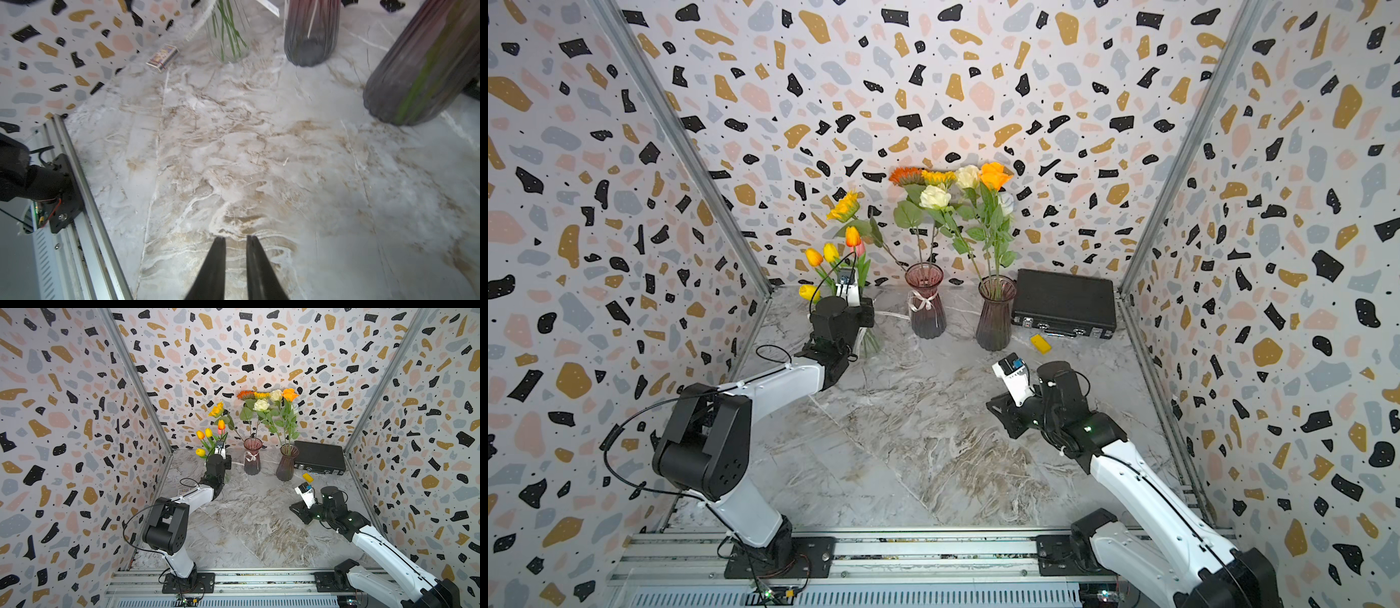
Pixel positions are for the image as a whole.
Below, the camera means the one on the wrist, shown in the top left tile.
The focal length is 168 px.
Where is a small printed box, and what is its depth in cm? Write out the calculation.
Location: (162, 58)
Endpoints: (154, 67), (172, 45)
Size in the image = √((172 − 154)² + (67 − 45)²) = 28 px
Actual size ≈ 9.0 cm
Depth = focal length × actual size ÷ size in the image = 168 × 9.0 ÷ 28 = 54.0 cm
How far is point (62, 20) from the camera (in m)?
0.477
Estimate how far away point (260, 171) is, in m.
0.290
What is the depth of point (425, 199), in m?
0.216
